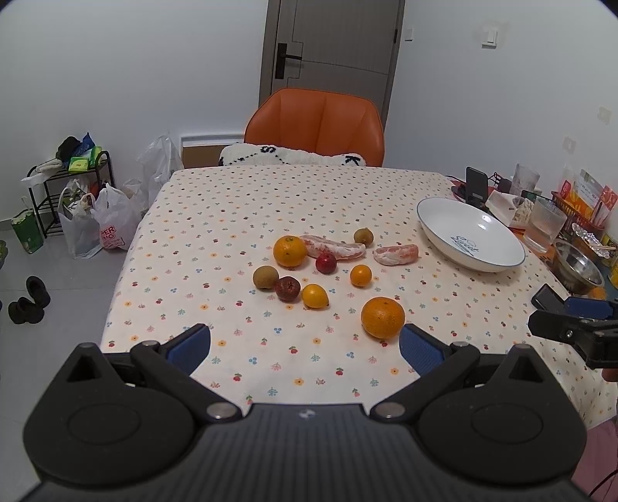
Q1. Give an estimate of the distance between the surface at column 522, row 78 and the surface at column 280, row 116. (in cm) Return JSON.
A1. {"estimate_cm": 99.7}

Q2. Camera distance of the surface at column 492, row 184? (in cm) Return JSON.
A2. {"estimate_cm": 82.2}

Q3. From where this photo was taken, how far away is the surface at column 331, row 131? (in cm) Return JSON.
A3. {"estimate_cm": 92.3}

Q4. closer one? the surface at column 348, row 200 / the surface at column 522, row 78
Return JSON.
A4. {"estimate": "surface at column 348, row 200"}

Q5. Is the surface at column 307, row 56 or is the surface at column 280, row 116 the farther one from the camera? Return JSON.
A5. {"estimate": "surface at column 307, row 56"}

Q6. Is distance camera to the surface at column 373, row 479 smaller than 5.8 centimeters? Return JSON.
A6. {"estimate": true}

